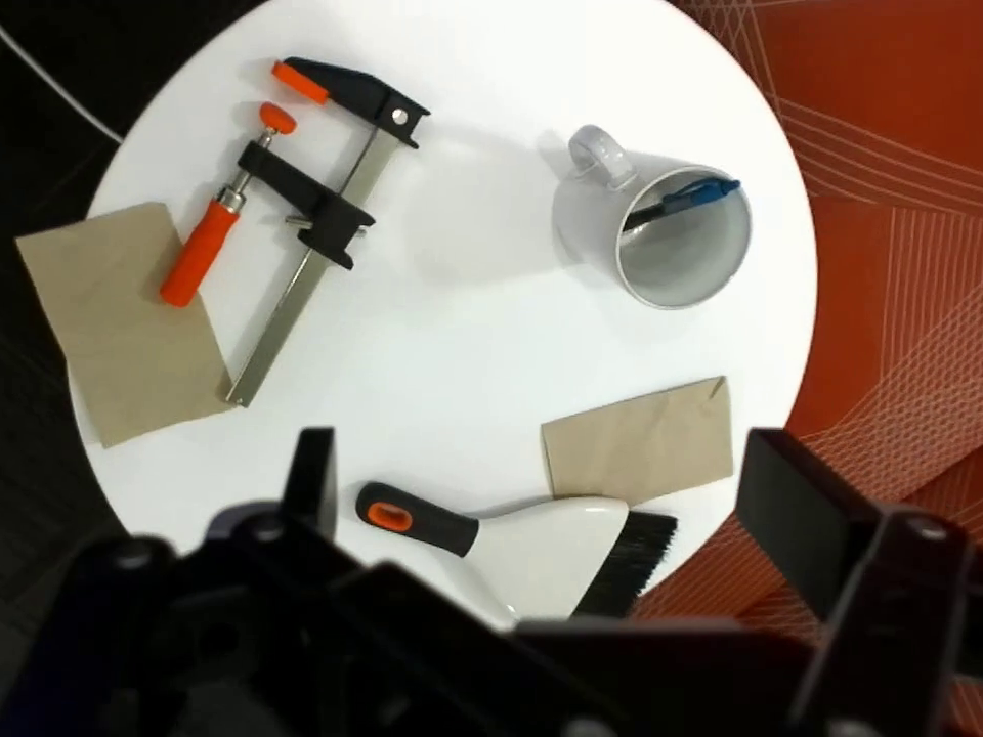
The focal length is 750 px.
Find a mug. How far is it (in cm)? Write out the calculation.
Pixel: (673, 259)
Edges: (557, 192), (742, 259)
Size in the image = √((742 − 557)² + (259 − 192)²) = 197 px
Physical size ≈ 13.5 cm
Depth = focal length × physical size / size in the image = 750 × 13.5 / 197 = 51.4 cm
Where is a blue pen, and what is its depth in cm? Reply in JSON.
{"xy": [704, 190], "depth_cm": 45.0}
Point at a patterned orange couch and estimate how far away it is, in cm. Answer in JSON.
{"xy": [901, 80], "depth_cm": 86.7}
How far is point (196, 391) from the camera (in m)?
0.57
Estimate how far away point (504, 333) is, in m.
0.59
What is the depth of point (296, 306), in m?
0.55
